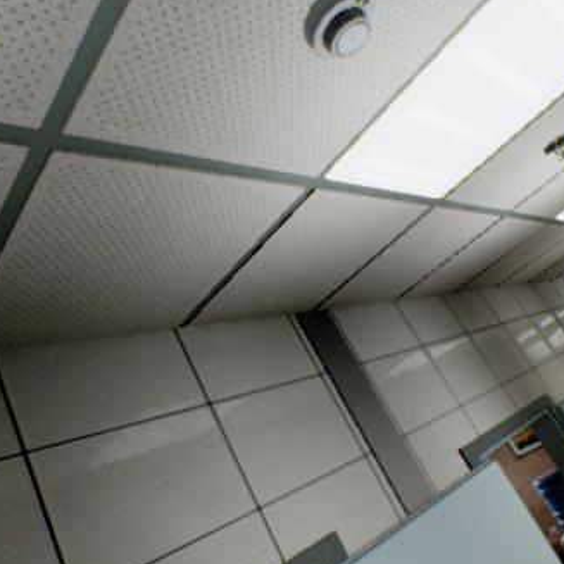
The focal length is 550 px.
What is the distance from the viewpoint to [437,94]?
1.90 meters

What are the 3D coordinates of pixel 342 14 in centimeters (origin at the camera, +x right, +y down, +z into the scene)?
(14, -60, 129)

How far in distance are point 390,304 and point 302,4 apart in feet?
9.68

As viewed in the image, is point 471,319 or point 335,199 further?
point 471,319

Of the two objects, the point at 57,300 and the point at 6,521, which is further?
the point at 57,300

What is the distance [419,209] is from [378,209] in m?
0.35

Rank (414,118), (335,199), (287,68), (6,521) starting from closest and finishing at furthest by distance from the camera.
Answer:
(287,68) → (6,521) → (414,118) → (335,199)

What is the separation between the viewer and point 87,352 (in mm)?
2174

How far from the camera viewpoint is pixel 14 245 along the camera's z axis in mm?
1500

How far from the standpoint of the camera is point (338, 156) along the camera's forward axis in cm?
195

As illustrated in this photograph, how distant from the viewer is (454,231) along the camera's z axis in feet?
10.9

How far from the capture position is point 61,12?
1.03 m

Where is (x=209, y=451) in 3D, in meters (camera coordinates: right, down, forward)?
(-0.30, 0.70, 2.25)

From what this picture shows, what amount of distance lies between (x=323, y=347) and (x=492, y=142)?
139cm

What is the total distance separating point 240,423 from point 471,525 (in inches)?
52.8

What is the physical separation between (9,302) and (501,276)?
15.1ft

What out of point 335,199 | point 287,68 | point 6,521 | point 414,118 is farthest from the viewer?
point 335,199

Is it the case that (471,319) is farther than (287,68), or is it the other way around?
(471,319)

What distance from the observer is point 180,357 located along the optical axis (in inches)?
96.8

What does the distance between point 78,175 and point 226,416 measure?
53.9 inches

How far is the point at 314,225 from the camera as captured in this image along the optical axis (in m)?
2.30

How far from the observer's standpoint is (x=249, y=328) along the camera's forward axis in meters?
2.88

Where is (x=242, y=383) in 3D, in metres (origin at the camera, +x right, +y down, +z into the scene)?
(-0.19, 0.49, 2.60)
